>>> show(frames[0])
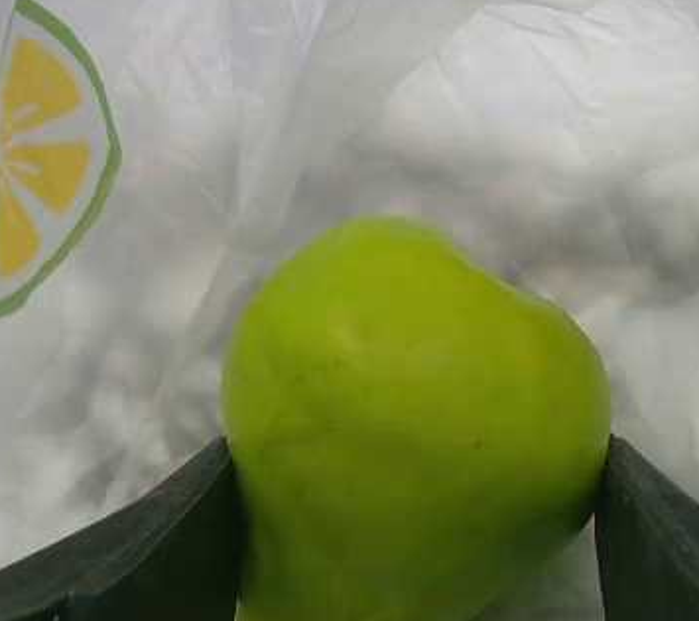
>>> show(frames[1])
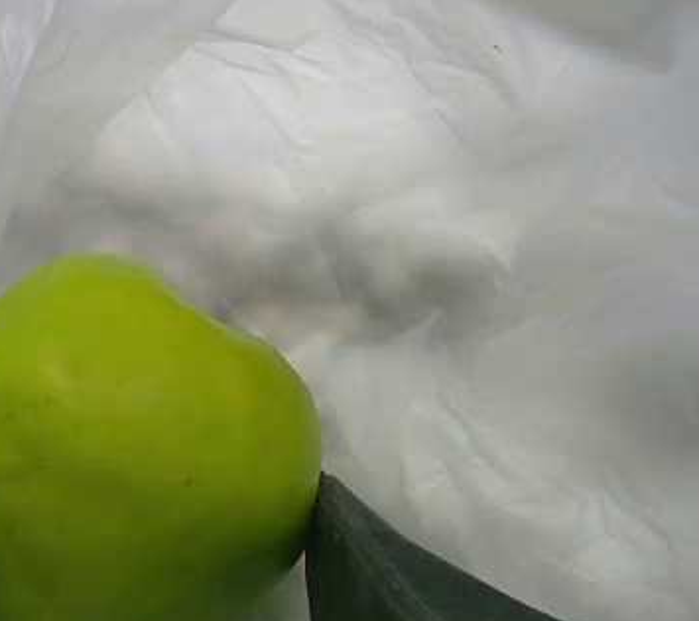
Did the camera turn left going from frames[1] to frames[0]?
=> yes
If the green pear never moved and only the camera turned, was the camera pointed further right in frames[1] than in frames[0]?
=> yes
